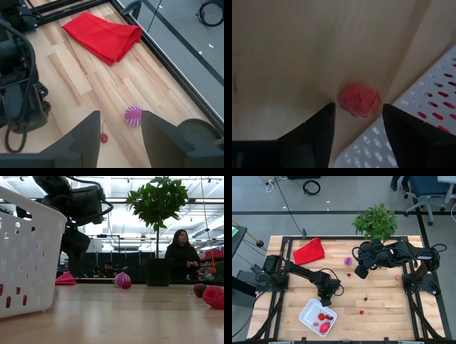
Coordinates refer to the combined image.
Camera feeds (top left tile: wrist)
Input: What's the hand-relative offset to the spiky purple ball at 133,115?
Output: Right: 58 mm; down: 173 mm; forward: 298 mm
